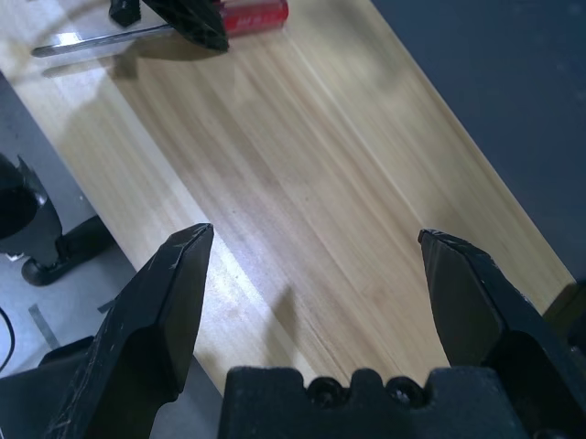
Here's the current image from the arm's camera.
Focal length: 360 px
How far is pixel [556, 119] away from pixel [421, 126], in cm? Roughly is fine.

9 centimetres

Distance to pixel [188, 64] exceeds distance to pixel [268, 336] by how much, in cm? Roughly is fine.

4 centimetres

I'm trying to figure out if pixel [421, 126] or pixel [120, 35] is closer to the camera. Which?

Pixel [120, 35]

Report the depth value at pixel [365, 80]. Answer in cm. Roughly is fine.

30 centimetres

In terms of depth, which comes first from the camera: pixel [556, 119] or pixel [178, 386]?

Pixel [178, 386]

